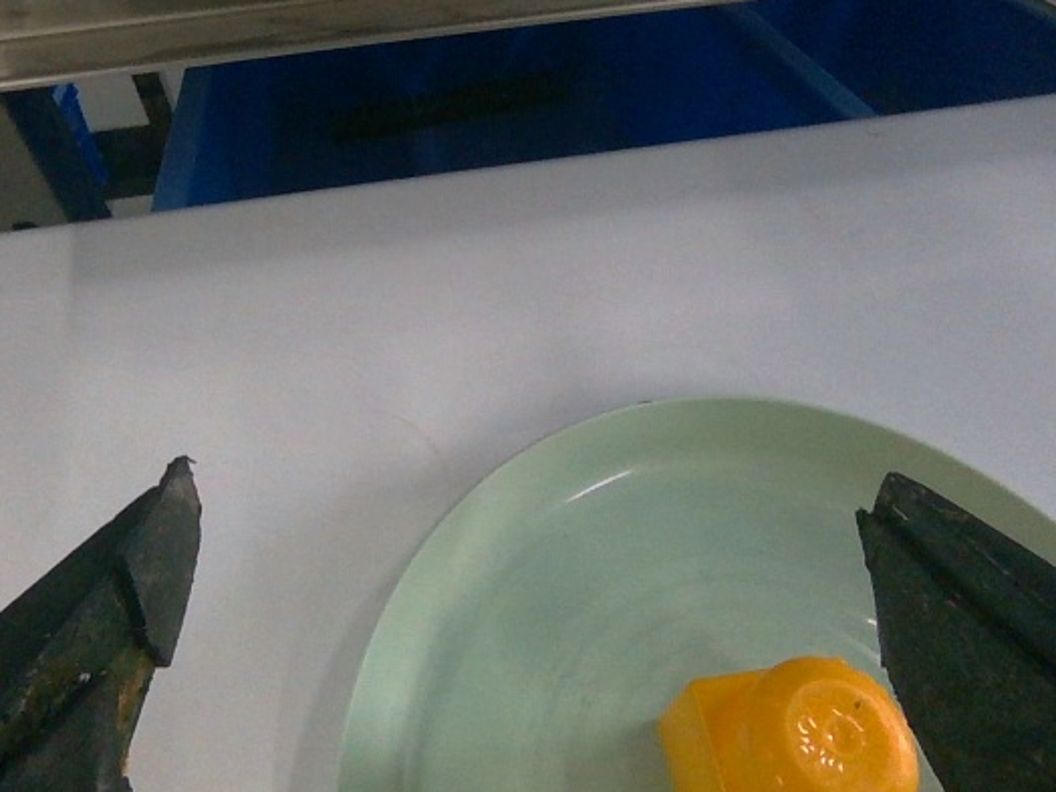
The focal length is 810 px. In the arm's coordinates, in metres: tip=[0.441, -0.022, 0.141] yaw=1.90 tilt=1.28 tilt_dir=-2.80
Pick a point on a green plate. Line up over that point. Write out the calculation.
Green plate: pixel (662, 547)
Spot straight below the gripper: (518, 754)
Gap right in the picture: about 0.039 m
Gap up in the picture: about 0.045 m
Picture right, in the arm's axes = (cos(yaw), sin(yaw)) = (cos(1.90), sin(1.90)) = (-0.323, 0.946)
Picture up, in the arm's axes = (-sin(yaw), cos(yaw)) = (-0.946, -0.323)
Move = gap right * picture right + gap up * picture up = 0.039 * (-0.323, 0.946) + 0.045 * (-0.946, -0.323) = (-0.055, 0.022) m
New position = tip + move = (0.441, -0.022) + (-0.055, 0.022) = (0.386, 0.000) m
Length of the move = sqrt((-0.055)^2 + 0.022^2) = 0.059 m
Lined up before moving (within 0.02 m)? 0.059 >= 0.02, so no
